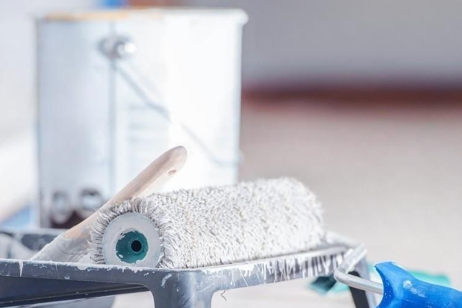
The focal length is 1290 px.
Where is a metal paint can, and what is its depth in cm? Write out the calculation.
Location: (133, 102)
Edges: (38, 162), (245, 21)
Size in the image = √((245 − 38)² + (162 − 21)²) = 250 px
Actual size ≈ 25.2 cm
Depth = focal length × actual size ÷ size in the image = 1290 × 25.2 ÷ 250 = 130.0 cm
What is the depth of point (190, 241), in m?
0.911
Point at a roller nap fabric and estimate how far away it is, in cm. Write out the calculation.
Location: (223, 223)
Edges: (91, 232), (322, 216)
Size in the image = √((322 − 91)² + (232 − 216)²) = 232 px
Actual size ≈ 17.1 cm
Depth = focal length × actual size ÷ size in the image = 1290 × 17.1 ÷ 232 = 95.1 cm
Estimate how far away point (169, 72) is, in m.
1.295
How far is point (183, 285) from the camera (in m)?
0.882
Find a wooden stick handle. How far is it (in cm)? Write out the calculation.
Location: (132, 189)
Edges: (32, 260), (184, 149)
Size in the image = √((184 − 32)² + (260 − 149)²) = 188 px
Actual size ≈ 13.6 cm
Depth = focal length × actual size ÷ size in the image = 1290 × 13.6 ÷ 188 = 93.3 cm
